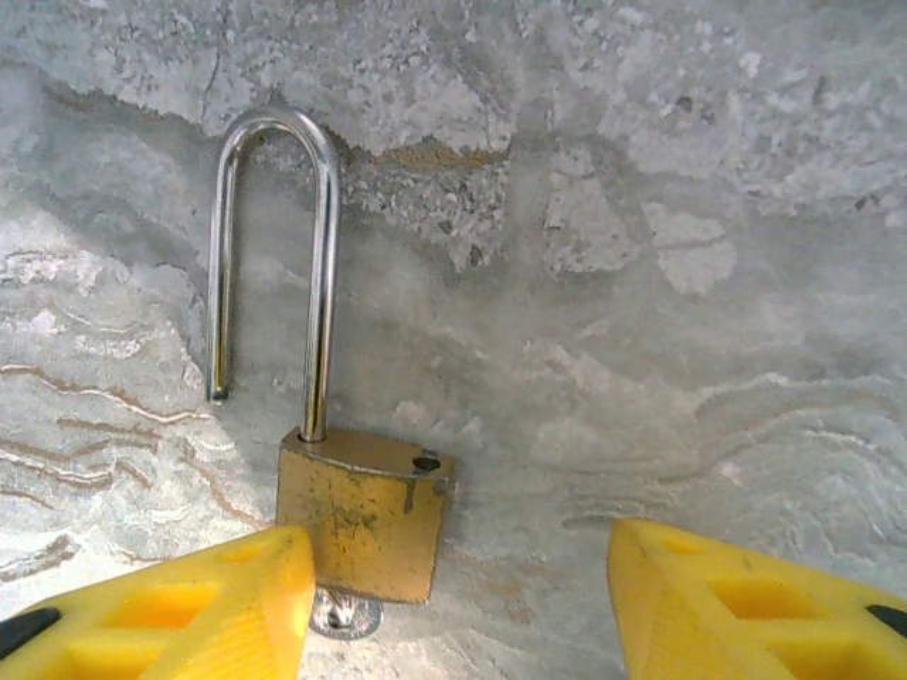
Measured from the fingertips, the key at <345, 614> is 3.8 cm away.
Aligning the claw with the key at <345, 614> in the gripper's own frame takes 2.4 cm to the left and 2.8 cm down.
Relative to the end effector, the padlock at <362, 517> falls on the left.
